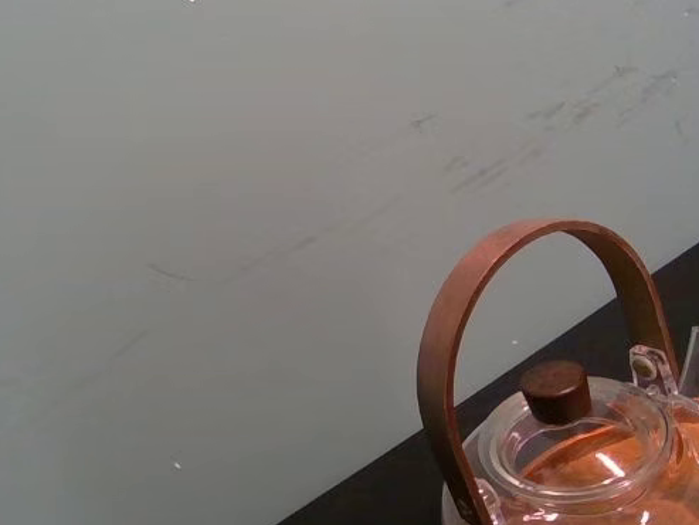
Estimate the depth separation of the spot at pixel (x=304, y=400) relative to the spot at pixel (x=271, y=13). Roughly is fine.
0.07 m
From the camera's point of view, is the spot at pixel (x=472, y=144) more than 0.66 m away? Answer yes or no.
no
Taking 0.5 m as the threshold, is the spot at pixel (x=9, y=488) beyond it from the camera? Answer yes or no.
no
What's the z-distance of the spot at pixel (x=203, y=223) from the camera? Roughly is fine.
0.38 m
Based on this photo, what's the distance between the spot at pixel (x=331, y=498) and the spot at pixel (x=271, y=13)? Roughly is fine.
0.36 m
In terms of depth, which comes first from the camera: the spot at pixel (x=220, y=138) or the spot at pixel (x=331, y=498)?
the spot at pixel (x=220, y=138)
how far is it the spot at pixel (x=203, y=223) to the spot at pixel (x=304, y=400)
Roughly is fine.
0.16 m
